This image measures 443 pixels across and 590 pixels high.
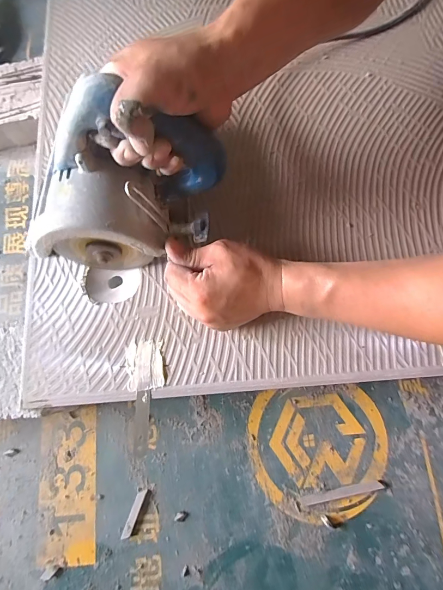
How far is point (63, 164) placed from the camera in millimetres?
295

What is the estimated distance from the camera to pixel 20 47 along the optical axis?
0.544 metres

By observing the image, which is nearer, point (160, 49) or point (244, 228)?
point (160, 49)

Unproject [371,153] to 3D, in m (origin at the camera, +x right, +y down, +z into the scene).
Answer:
(0.185, -0.174, 0.403)

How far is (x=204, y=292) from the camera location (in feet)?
0.981

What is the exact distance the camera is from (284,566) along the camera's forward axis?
0.357 m

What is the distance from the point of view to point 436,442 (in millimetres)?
371

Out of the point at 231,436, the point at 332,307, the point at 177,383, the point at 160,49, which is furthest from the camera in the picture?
the point at 231,436

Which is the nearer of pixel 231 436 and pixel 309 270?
pixel 309 270

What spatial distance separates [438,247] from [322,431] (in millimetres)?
250

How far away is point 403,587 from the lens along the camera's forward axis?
0.341 meters

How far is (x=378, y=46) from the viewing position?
43.9 cm

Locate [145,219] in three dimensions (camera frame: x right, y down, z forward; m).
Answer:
(-0.070, -0.069, 0.308)

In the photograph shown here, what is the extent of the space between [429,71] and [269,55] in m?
0.296

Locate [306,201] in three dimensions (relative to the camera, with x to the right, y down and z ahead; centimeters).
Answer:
(10.2, -11.2, 39.3)

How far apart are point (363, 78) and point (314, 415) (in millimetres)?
436

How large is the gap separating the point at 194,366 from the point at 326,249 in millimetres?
199

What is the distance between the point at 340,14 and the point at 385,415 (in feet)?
1.348

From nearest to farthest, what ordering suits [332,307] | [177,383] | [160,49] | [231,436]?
[160,49]
[332,307]
[177,383]
[231,436]

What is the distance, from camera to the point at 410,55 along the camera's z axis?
0.435 m

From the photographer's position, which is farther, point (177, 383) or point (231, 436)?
point (231, 436)

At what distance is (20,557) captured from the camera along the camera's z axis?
0.370 m

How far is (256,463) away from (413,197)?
363 mm
